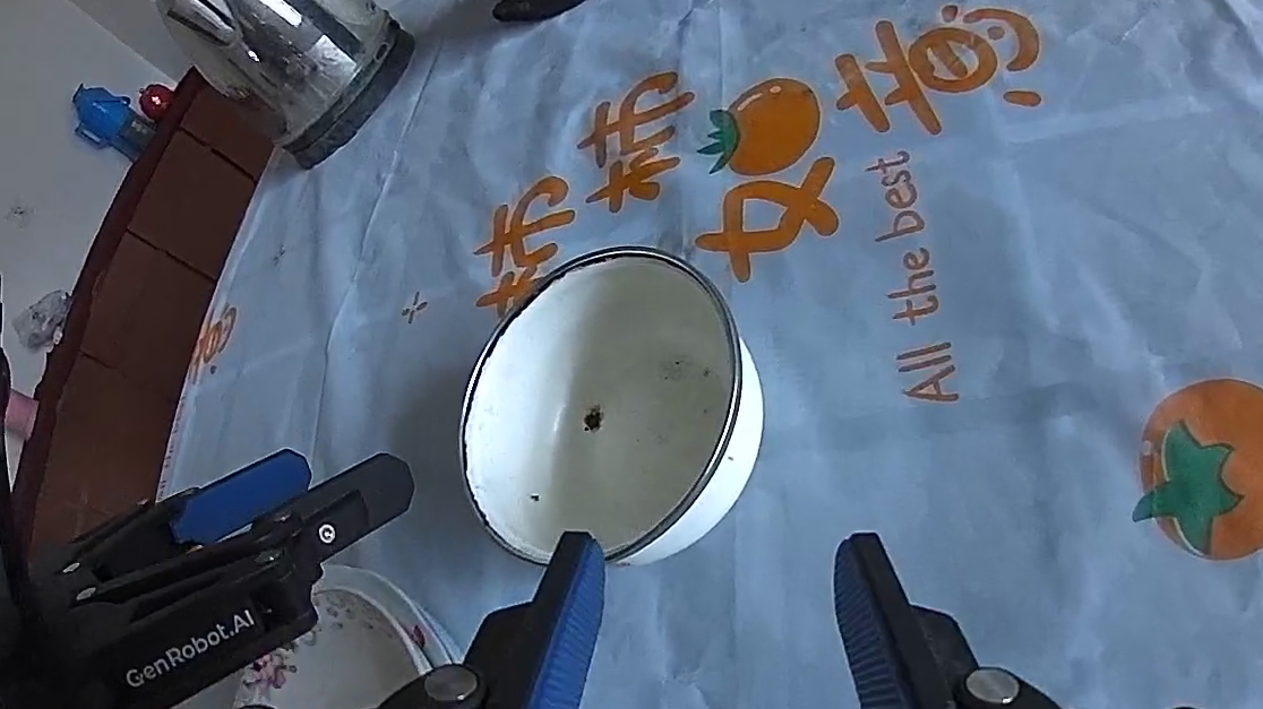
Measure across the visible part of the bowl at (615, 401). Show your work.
Real span: about 11.0 cm
Edge pixels: (611, 249), (611, 561)
Apparent span = 561 - 249 = 312 px
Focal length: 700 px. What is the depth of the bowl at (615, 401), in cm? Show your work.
Distance = focal length * real span / apparent span = 700 * 11.0 / 312 = 24.7 cm
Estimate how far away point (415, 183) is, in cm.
41.8
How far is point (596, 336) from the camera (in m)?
0.251
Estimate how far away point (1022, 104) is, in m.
0.237
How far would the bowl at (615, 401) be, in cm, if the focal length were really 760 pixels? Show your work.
Distance = focal length * real span / apparent span = 760 * 11.0 / 312 = 26.8 cm
